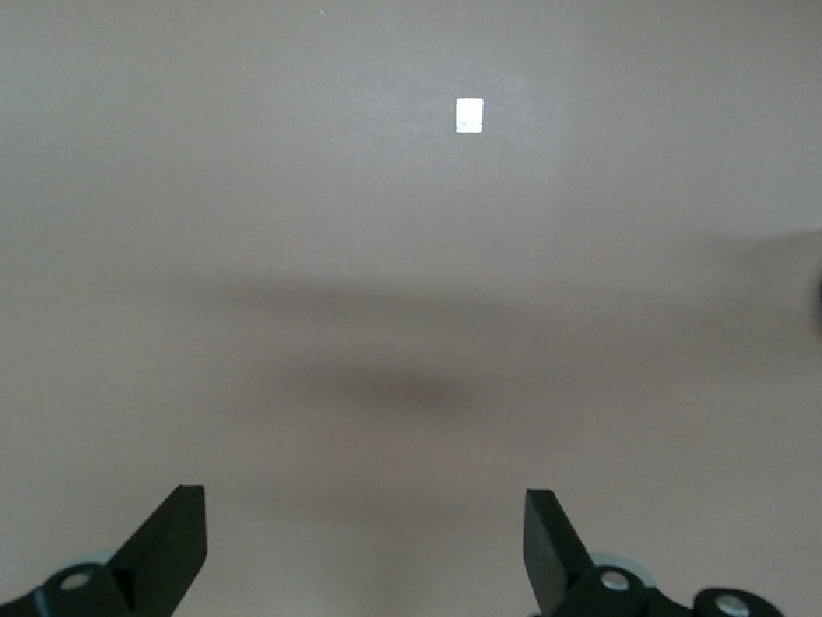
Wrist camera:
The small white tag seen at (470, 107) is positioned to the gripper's right.
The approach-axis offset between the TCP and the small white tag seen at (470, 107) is 0.36 m.
